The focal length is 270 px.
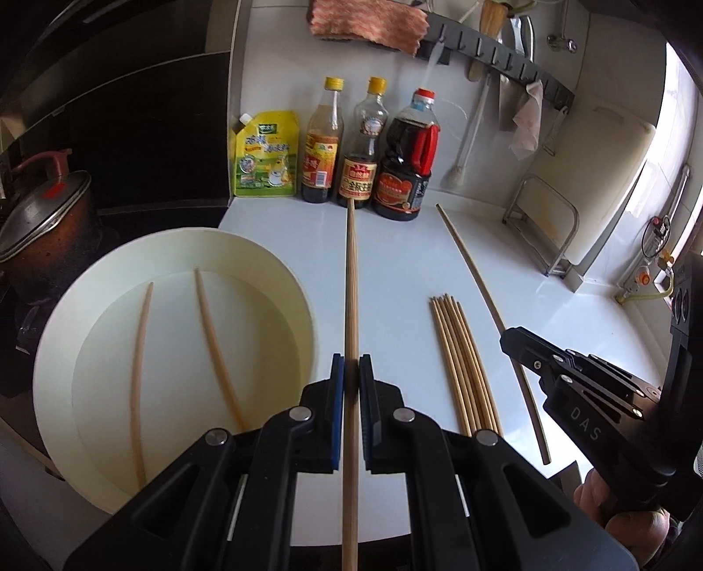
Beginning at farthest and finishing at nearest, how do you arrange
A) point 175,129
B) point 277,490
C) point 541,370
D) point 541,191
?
1. point 541,191
2. point 175,129
3. point 541,370
4. point 277,490

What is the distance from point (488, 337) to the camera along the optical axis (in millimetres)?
336

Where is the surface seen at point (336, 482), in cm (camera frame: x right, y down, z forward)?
(-1.2, 16.1, 19.0)

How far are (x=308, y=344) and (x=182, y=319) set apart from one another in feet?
0.491

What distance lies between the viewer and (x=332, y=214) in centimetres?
48.6

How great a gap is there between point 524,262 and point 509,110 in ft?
1.137

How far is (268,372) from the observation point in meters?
0.227

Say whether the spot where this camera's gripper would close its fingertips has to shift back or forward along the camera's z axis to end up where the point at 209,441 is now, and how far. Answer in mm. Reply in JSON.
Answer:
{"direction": "back", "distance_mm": 70}

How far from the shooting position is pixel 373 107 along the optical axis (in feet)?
1.246

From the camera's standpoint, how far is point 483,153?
1.659ft

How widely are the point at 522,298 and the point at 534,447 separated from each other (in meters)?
0.273

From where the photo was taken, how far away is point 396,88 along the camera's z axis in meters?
0.404

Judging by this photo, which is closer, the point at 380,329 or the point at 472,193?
the point at 380,329

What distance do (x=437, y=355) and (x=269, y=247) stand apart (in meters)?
0.281

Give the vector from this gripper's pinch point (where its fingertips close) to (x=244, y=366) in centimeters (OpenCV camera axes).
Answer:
(-9.7, 3.1, 9.5)

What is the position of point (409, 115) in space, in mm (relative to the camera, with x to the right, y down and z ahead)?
(101, -310, 384)

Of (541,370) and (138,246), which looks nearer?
(541,370)

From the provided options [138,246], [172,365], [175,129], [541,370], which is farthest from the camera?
[175,129]

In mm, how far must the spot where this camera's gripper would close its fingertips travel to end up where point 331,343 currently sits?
164

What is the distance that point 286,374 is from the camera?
0.753 feet

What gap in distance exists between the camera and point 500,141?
48.3 cm

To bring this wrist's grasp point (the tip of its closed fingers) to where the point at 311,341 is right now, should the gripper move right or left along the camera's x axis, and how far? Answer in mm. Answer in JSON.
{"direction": "left", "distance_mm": 30}

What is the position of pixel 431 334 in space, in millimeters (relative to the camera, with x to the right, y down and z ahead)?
(101, 50, 323)

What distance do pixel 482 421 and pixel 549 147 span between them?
621 millimetres

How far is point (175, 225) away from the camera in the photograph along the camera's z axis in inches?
15.68

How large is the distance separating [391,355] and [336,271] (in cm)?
14.5

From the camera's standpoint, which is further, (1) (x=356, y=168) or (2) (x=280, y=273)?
(1) (x=356, y=168)
